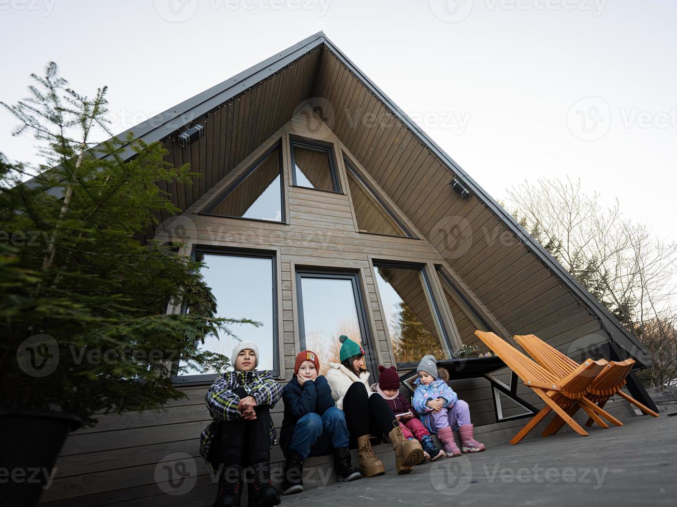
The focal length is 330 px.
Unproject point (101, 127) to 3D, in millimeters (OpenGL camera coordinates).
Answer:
(-1340, 718, -1933)

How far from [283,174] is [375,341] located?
3018mm

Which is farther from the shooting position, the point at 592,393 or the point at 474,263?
the point at 474,263

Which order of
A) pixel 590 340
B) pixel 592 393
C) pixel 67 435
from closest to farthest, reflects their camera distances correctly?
1. pixel 67 435
2. pixel 592 393
3. pixel 590 340

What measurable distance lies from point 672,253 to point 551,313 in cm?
615

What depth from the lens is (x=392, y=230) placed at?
560cm

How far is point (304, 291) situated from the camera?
4.34m

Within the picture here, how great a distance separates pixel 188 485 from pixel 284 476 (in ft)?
3.43

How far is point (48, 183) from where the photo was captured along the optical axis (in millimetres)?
1504

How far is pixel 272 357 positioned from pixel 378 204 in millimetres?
3298

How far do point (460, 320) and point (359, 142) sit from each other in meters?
3.56

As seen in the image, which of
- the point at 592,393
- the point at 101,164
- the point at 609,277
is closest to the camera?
the point at 101,164

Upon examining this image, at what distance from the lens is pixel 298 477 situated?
6.68 feet

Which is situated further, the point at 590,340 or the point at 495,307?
the point at 495,307

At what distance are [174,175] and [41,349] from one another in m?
1.08

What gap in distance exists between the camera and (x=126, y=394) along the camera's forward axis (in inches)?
59.4

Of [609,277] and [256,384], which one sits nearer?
[256,384]

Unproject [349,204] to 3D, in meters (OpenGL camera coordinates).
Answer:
(0.20, 0.81, -5.48)

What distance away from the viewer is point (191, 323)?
5.27 feet

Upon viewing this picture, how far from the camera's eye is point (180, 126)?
315 cm

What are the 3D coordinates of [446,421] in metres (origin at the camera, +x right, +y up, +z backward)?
(0.91, -1.41, -2.75)

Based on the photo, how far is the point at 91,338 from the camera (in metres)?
1.14

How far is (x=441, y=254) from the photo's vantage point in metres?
5.46
